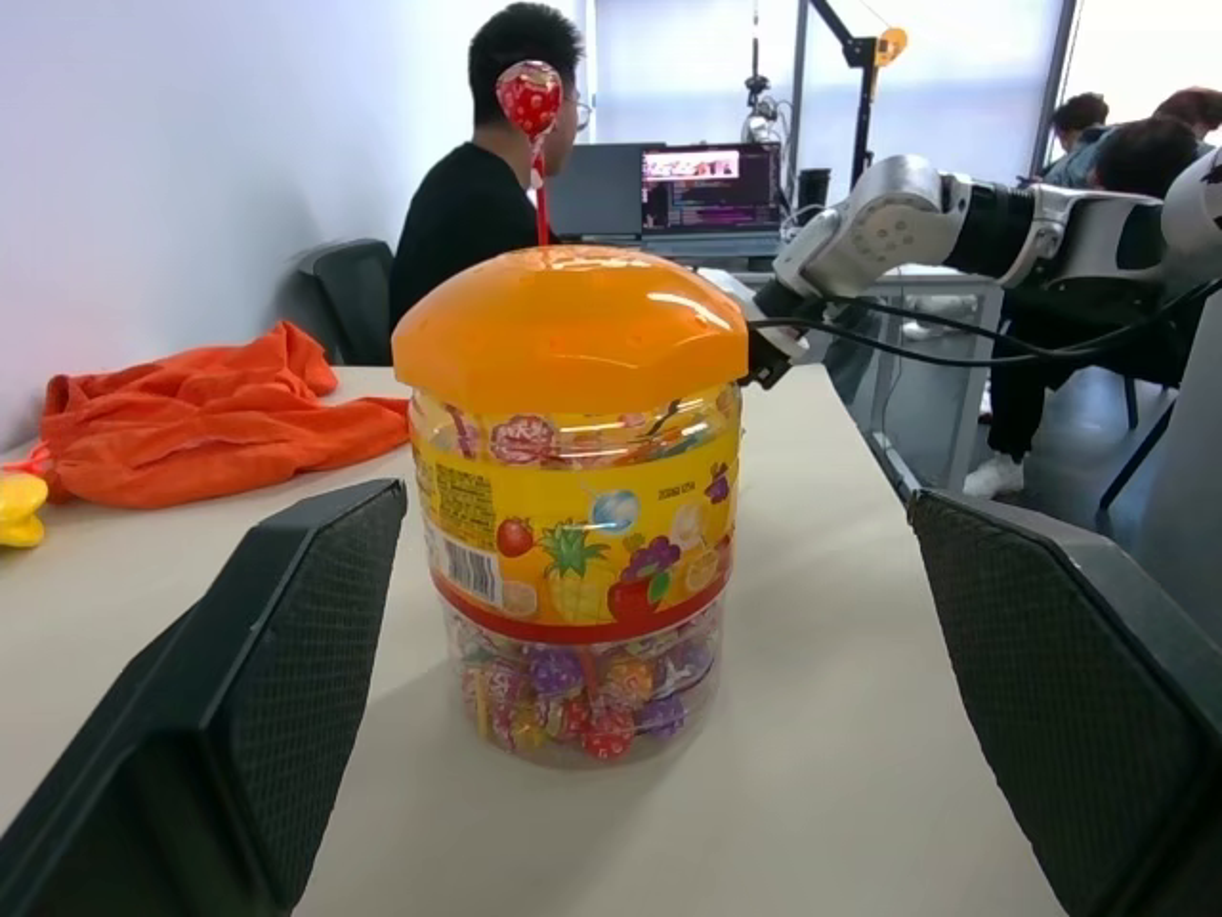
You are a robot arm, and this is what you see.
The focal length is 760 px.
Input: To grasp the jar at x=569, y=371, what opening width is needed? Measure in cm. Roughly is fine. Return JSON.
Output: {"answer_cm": 12}
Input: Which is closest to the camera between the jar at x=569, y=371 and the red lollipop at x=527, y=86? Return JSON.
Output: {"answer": "jar"}
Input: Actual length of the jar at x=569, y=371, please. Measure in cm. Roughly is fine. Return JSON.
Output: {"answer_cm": 21}
